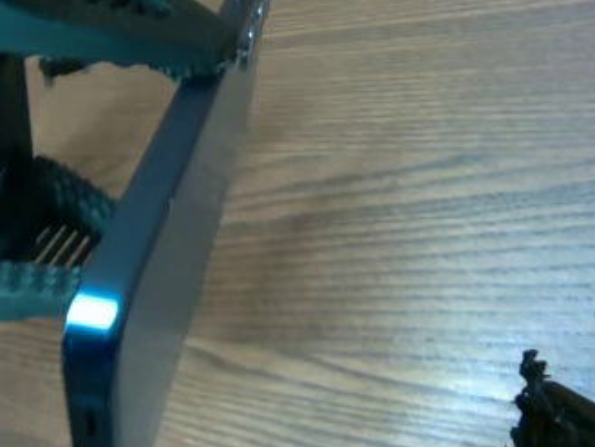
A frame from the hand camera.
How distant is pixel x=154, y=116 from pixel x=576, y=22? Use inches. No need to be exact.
11 in
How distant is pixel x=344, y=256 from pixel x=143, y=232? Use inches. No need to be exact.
10 in
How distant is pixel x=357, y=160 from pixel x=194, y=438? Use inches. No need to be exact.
7 in
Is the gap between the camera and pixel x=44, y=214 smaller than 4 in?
Nope
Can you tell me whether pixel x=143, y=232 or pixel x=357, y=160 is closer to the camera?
Pixel x=143, y=232
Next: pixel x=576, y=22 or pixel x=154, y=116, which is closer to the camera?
Pixel x=576, y=22
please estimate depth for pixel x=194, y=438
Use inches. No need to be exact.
13 in
